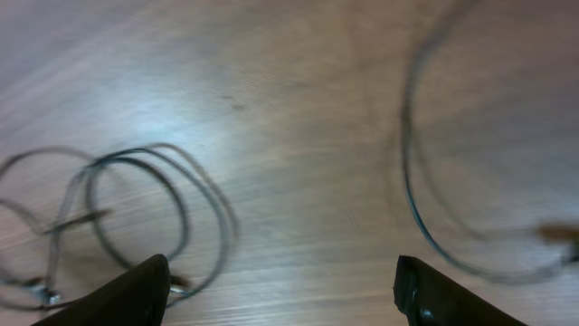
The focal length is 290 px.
camera to the spot at (16, 216) distance pls
A rough figure will do.
The spot at (16, 216) is at a depth of 13 inches.
Please verify whether the lens is less than 5 inches from the spot at (256, 161). (yes/no)
No
Which is nearer to the camera, would you say: the spot at (50, 244) or the spot at (79, 147)?
Comparing the spot at (50, 244) with the spot at (79, 147), the nearer to the camera is the spot at (79, 147).
Camera distance of the spot at (289, 117)? A rough figure will do.
The distance between the camera and the spot at (289, 117) comes out to 9 inches.
